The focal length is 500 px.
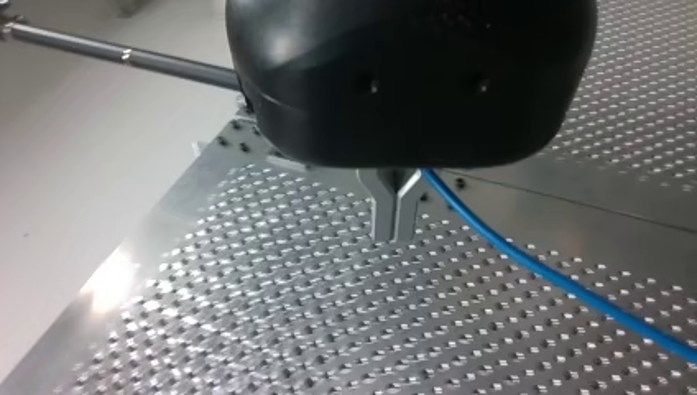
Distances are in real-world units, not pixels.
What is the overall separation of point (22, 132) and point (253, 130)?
29.1 cm

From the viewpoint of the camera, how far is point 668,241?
451 mm

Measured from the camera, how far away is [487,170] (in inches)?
20.47

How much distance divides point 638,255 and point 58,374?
50.0 centimetres

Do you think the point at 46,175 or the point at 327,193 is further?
the point at 46,175

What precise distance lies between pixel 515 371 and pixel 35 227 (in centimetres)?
47.7

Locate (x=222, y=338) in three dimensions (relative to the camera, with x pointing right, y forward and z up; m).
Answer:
(-0.109, 0.416, -0.104)

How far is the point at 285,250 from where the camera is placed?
47.0 cm

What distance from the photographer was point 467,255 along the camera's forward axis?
456 mm

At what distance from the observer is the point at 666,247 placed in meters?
0.447

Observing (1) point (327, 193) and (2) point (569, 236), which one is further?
(1) point (327, 193)

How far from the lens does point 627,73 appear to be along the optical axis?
2.006 feet

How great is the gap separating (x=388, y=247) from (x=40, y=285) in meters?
0.324

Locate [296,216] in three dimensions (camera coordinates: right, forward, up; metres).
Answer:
(-0.057, 0.497, -0.003)

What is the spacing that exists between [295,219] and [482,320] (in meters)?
0.201

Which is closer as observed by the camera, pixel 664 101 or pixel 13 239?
pixel 13 239

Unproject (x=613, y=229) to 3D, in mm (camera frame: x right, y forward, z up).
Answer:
(239, 462, -15)

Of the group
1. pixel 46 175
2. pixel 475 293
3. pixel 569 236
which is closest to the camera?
pixel 475 293

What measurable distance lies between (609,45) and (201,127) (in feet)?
1.747

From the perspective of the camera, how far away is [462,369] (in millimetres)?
386

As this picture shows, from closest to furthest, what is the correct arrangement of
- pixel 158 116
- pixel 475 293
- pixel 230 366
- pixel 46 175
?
pixel 230 366 → pixel 475 293 → pixel 46 175 → pixel 158 116

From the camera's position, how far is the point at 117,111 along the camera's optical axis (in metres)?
0.630

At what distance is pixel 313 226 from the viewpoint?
0.487 m
